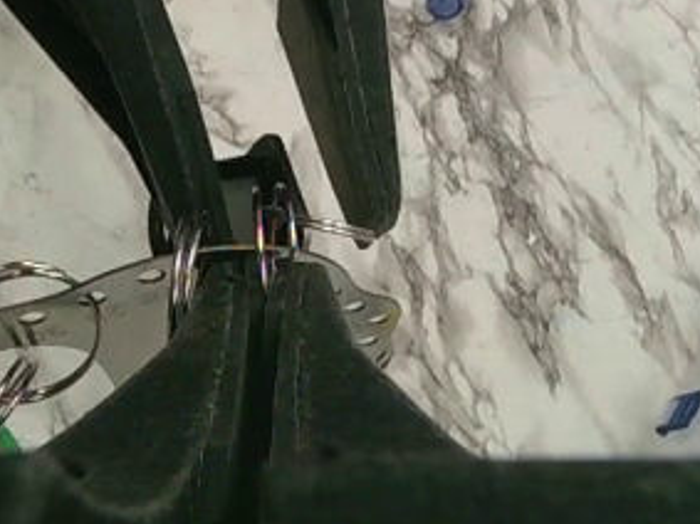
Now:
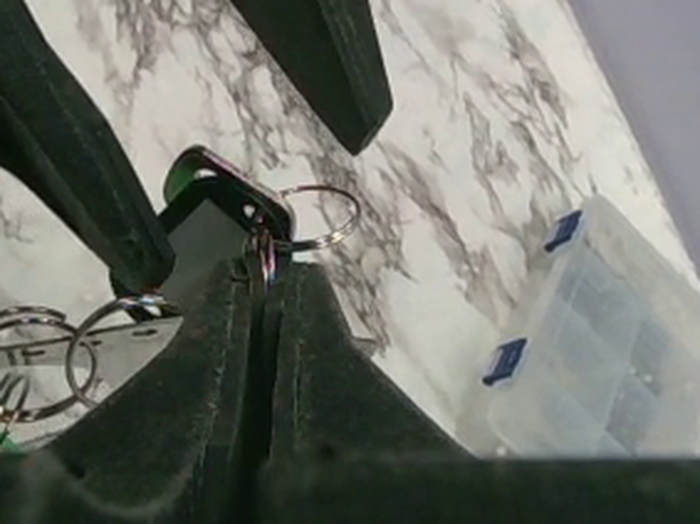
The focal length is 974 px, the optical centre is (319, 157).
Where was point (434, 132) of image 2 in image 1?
[618, 173]
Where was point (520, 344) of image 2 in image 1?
[698, 397]
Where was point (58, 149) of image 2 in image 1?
moved
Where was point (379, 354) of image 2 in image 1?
[545, 389]
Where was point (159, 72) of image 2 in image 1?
hidden
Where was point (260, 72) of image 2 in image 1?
[448, 100]
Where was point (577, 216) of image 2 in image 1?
out of view
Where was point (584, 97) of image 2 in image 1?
out of view
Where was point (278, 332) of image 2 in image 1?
on the gripper
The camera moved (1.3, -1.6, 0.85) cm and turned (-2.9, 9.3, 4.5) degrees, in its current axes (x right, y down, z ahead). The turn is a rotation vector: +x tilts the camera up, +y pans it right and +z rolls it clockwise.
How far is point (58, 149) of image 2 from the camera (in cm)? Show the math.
Same point in image 1: it moved, so can't triangulate
Depth by eye ~ 13.6 cm
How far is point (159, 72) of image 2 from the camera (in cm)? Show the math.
Same point in image 1: hidden, so can't triangulate
Depth by eye ~ 53.6 cm
